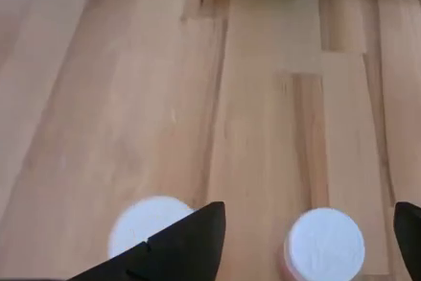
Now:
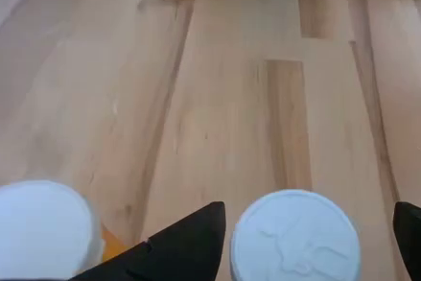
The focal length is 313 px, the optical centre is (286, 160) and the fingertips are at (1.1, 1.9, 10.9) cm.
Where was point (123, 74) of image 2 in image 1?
[176, 86]
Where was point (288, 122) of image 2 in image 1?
[310, 132]
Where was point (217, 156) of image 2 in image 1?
[256, 161]
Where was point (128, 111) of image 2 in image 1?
[184, 119]
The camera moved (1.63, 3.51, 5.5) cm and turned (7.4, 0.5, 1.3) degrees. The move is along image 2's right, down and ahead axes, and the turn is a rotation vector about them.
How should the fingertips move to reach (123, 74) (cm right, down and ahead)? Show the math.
Same point in image 1: (176, 86)
Lens distortion: small
Corrected for the turn = (176, 86) rotated by (-7.4, -0.5, -1.3) degrees = (174, 130)
Parallax in y = 130 - 74 = 56 px
Pixels from centre = 130 - 160 = -30 px
Depth = (focal length × move down - pixels from centre × move ahead) / parallax = (313 × 3.51 - (-30) × 5.5) / 56 = (1098.63 - (-165)) / 56 = 1263.63 / 56 = 22.6 cm
Right of the camera ≈ -12.0 cm
Down from the camera ≈ -6.3 cm
Offset = (right, down, depth) - fingertips = (-12.0, -6.3, 22.6) - (1.1, 1.9, 10.9) = (-13.1, -8.2, 11.7) cm
Between the fingers? no
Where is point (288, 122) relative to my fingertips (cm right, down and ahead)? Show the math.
Same point in image 1: (310, 132)
Lens distortion: small
Corrected for the turn = (310, 132) rotated by (-7.4, -0.5, -1.3) degrees = (307, 172)
Parallax in y = 172 - 122 = 50 px
Pixels from centre = 172 - 160 = 12 px
Depth = (focal length × move down - pixels from centre × move ahead) / parallax = (313 × 3.51 - 12 × 5.5) / 50 = (1098.63 - 66) / 50 = 1032.63 / 50 = 20.7 cm
Right of the camera = (x - centre x) × depth / focal length = (288 - 286) × 20.7 / 313 = 0.1 cm
Down from the camera = (y - centre y) × depth / focal length = (122 - 160) × 20.7 / 313 = -2.5 cm
Offset = (right, down, depth) - fingertips = (0.1, -2.5, 20.7) - (1.1, 1.9, 10.9) = (-1.0, -4.4, 9.8) cm
Between the fingers? no
